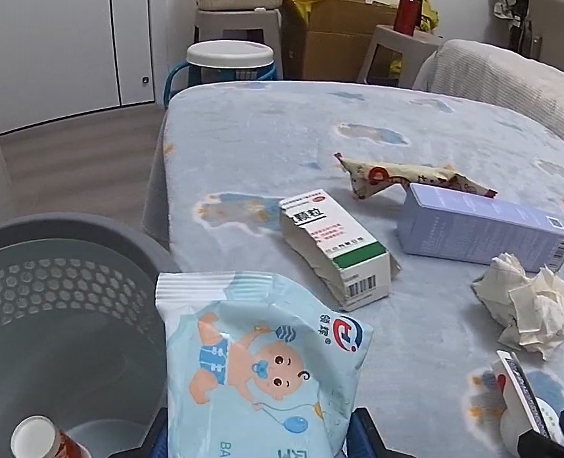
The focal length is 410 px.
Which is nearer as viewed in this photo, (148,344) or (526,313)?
(526,313)

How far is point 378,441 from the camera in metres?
0.091

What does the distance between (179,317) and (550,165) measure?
60.5 centimetres

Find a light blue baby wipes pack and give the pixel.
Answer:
(261, 405)

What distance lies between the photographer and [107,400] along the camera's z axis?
0.380m

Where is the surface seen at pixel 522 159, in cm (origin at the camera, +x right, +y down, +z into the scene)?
(34.1, -11.9, 50.5)

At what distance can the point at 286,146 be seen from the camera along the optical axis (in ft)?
1.376

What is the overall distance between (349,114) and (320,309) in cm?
44.4

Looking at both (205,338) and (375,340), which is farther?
(375,340)

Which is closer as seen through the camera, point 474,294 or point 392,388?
point 392,388

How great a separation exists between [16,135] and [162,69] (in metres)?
0.759

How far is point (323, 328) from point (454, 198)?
8.24 inches

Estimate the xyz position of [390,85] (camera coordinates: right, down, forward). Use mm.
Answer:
(404, -561, 1442)

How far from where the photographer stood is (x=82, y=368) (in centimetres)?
34.6

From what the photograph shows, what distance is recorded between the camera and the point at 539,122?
734mm

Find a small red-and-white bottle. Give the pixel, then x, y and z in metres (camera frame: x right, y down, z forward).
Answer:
(50, 455), at (-0.220, 0.200, 0.290)

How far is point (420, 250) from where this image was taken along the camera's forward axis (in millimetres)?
289

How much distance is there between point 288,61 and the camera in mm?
1654

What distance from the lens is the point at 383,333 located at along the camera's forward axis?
0.228 m
